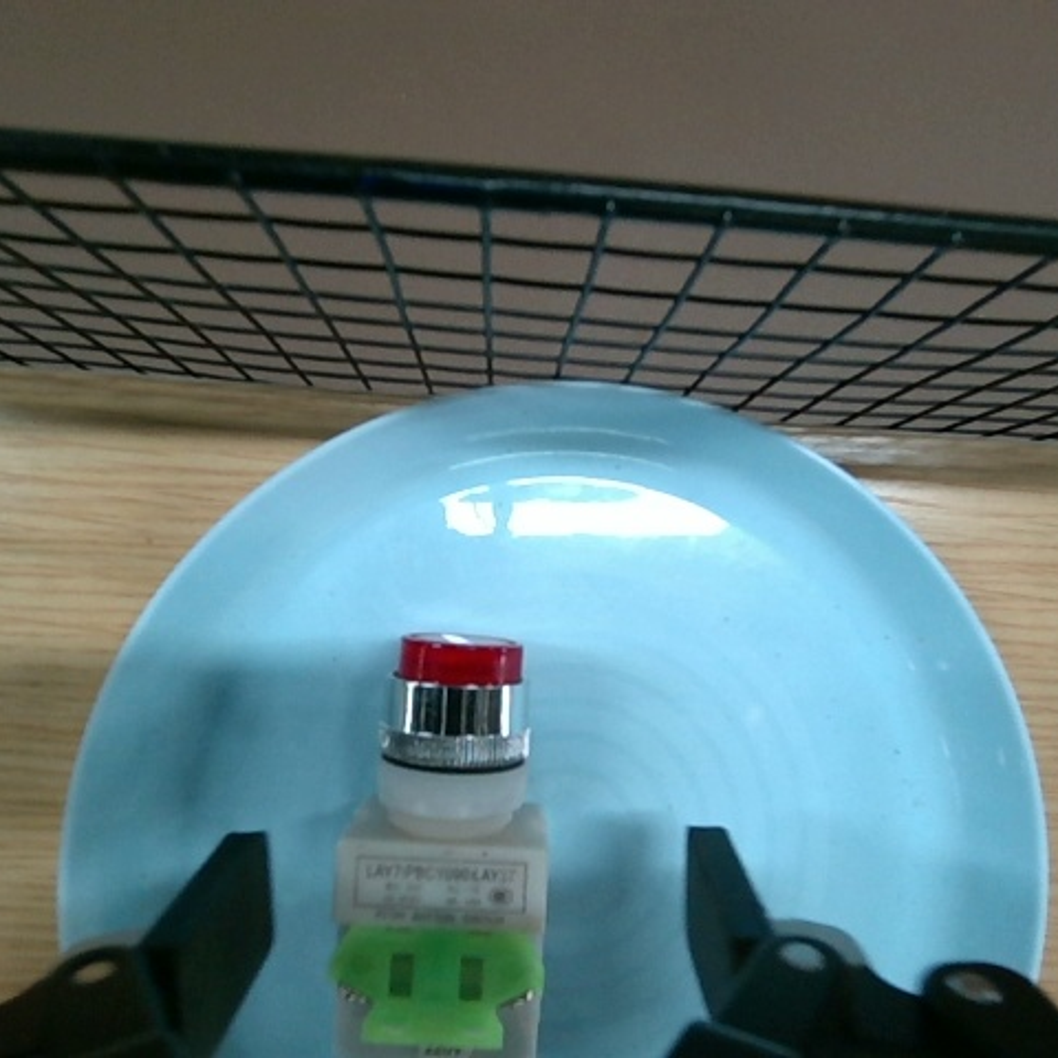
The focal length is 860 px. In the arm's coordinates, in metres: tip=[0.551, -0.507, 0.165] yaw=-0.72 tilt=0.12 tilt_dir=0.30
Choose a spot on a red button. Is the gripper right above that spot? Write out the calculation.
Red button: at (450, 851)
Going straight down, the gripper lands at: (480, 861)
Error right in the picture ≈ -0.005 m
Error up in the picture ≈ 0.007 m
Picture right, in the arm's axes = (cos(yaw), sin(yaw)) = (cos(-0.72), sin(-0.72)) = (0.752, -0.659)
Picture up, in the arm's axes = (-sin(yaw), cos(yaw)) = (0.659, 0.752)
Move = error right * picture right + error up * picture up = -0.005 * (0.752, -0.659) + 0.007 * (0.659, 0.752) = (0.001, 0.009) m
Goal = tip + move = (0.551, -0.507) + (0.001, 0.009) = (0.552, -0.498) m
Length of the move = sqrt(0.001^2 + 0.009^2) = 0.009 m
Lined up (within 0.02 m)? 0.009 < 0.02, so yes
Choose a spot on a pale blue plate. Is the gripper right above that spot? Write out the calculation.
Pale blue plate: at (814, 728)
Going straight down, the gripper lands at: (480, 861)
Error right in the picture ≈ 0.071 m
Error up in the picture ≈ 0.021 m
Picture right, in the arm's axes = (cos(yaw), sin(yaw)) = (cos(-0.72), sin(-0.72)) = (0.752, -0.659)
Picture up, in the arm's axes = (-sin(yaw), cos(yaw)) = (0.659, 0.752)
Move = error right * picture right + error up * picture up = 0.071 * (0.752, -0.659) + 0.021 * (0.659, 0.752) = (0.067, -0.031) m
Goal = tip + move = (0.551, -0.507) + (0.067, -0.031) = (0.618, -0.538) m
Length of the move = sqrt(0.067^2 + (-0.031)^2) = 0.074 m
Lined up (within 0.02 m)? 0.074 >= 0.02, so no
